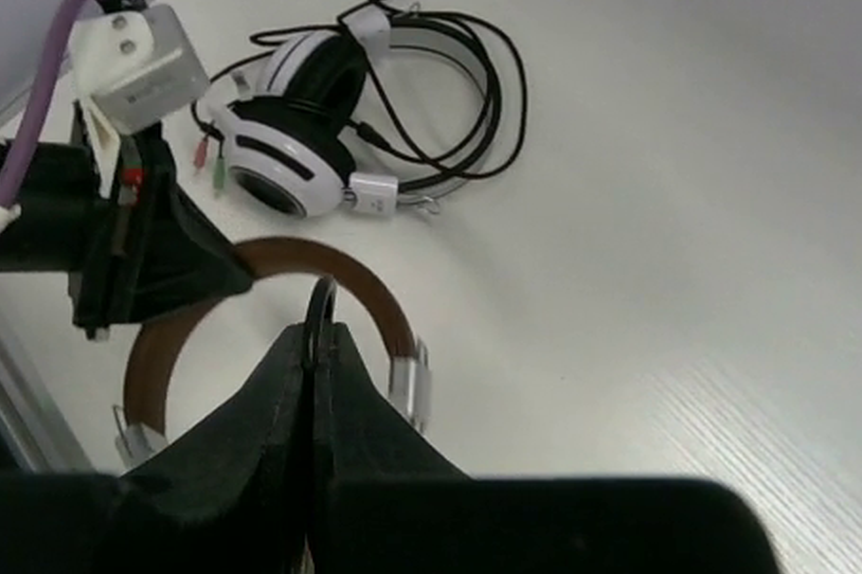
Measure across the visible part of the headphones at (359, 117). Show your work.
Physical size ~ 14.2 cm
Edges: (325, 26), (393, 207)
Size in the image = sqrt((393 - 325)**2 + (207 - 26)**2) = 193 px
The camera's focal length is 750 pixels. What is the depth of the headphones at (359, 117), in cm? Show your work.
Distance = focal length * physical size / size in the image = 750 * 14.2 / 193 = 55.2 cm
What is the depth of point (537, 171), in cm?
56.4
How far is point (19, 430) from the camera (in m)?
0.585
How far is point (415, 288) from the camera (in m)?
0.554
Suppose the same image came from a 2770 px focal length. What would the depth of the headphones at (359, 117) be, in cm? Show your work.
Distance = focal length * physical size / size in the image = 2770 * 14.2 / 193 = 203.8 cm
